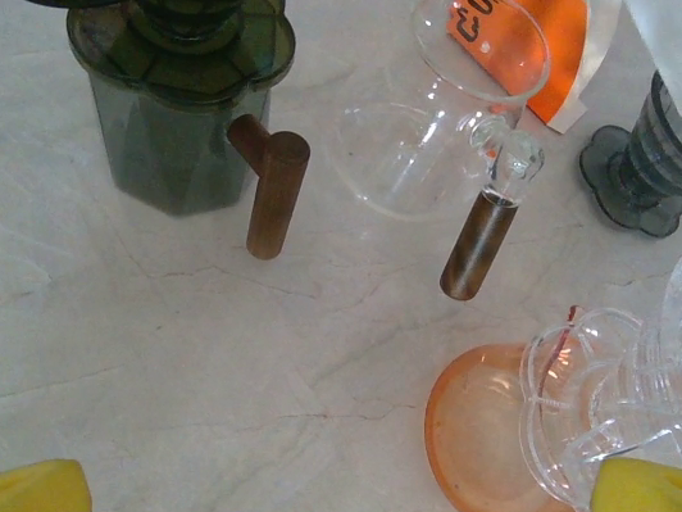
Query: Where should a highlight box go to cover the mug located at x=171, y=141, left or right?
A. right
B. left
Result: B.
Query: With y pointing up, when moving the mouse from the mug located at x=171, y=141 to the dripper located at x=209, y=39, is the vertical offset negative or positive?
A. positive
B. negative
Result: A.
Query: Which vertical rule-of-thirds line is the mug located at x=171, y=141 farther from: right or left?
A. right
B. left
Result: A.
